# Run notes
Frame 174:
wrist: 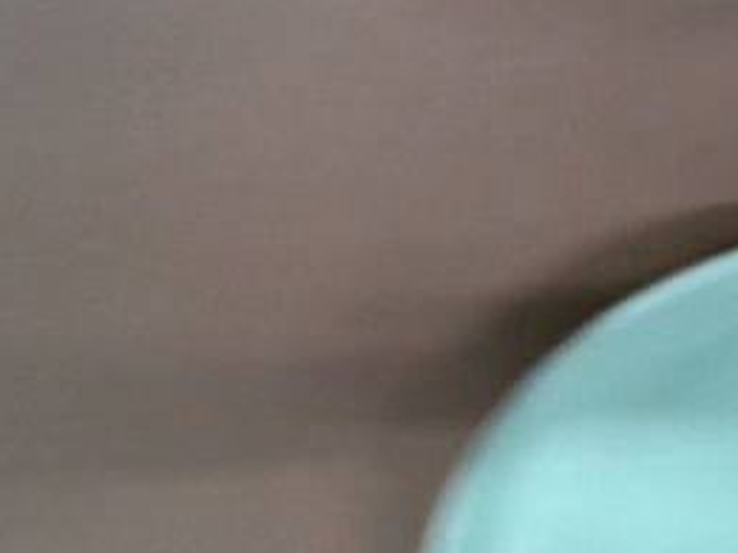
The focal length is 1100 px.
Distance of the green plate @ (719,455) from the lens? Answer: 24.1 centimeters
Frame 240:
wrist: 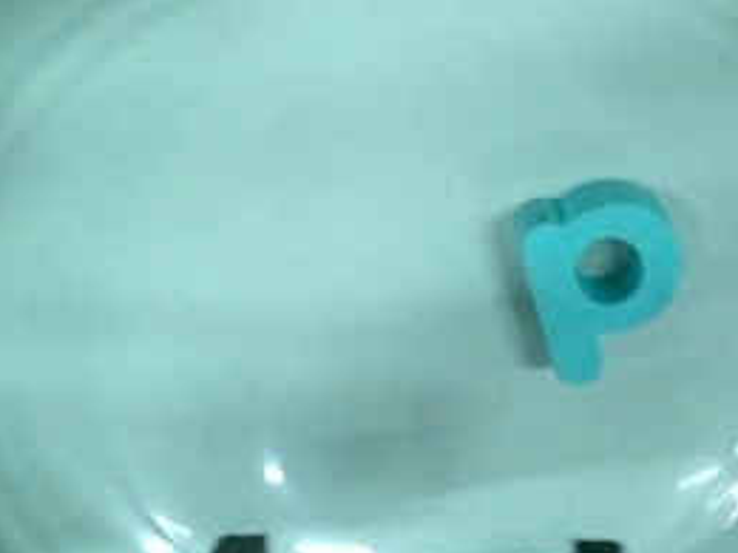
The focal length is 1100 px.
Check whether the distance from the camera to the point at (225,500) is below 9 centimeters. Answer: no
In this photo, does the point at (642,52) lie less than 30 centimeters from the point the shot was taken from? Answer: yes
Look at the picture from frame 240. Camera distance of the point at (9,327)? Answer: 18.1 centimeters
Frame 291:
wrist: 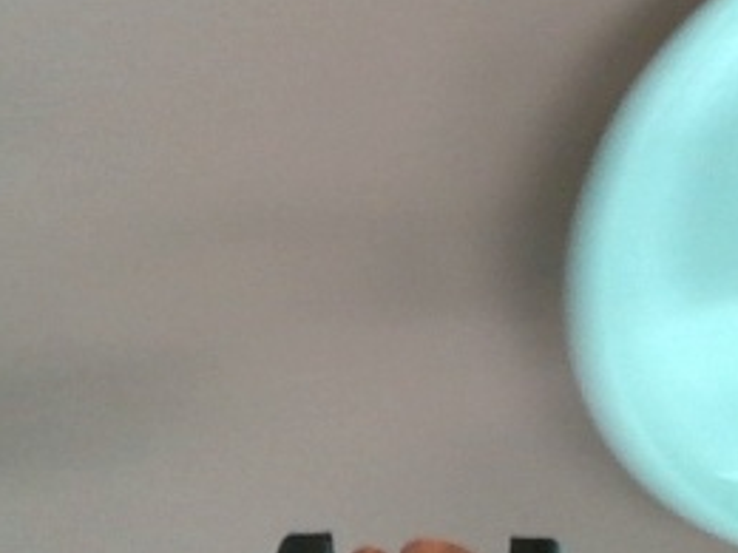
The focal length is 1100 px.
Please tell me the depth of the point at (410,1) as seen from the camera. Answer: 26.5 centimeters
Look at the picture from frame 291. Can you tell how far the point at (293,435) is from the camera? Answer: 32.4 centimeters
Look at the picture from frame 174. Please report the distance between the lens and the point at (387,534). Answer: 27.1 centimeters
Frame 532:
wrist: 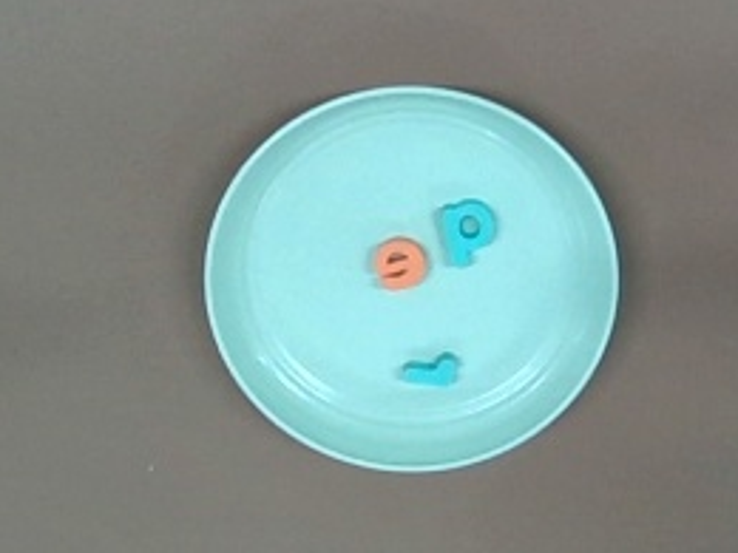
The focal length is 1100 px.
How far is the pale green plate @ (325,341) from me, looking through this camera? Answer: 56.5 centimeters
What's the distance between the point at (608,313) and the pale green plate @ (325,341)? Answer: 14.4 centimeters
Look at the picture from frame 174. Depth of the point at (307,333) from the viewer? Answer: 25.0 centimeters
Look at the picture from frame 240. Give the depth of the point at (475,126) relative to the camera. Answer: 16.4 centimeters
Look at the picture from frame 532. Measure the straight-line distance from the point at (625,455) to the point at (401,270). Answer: 16.0 centimeters
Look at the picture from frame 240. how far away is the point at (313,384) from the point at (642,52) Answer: 7.8 centimeters
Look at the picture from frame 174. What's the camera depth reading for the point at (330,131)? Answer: 22.9 centimeters
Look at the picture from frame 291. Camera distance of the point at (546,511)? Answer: 33.7 centimeters
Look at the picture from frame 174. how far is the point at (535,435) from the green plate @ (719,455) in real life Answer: 4.3 centimeters
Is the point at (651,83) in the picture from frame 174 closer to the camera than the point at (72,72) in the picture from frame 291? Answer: yes
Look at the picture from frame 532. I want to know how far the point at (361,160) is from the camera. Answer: 53.1 centimeters
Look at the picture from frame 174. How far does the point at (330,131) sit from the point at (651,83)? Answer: 6.6 centimeters
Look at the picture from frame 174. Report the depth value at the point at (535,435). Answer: 23.6 centimeters
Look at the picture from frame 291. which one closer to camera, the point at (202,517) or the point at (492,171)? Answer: the point at (492,171)
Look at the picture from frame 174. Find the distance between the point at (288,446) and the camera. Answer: 26.4 centimeters
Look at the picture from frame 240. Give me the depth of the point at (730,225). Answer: 17.1 centimeters
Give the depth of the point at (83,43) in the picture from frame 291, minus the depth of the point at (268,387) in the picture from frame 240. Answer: 8.2 centimeters
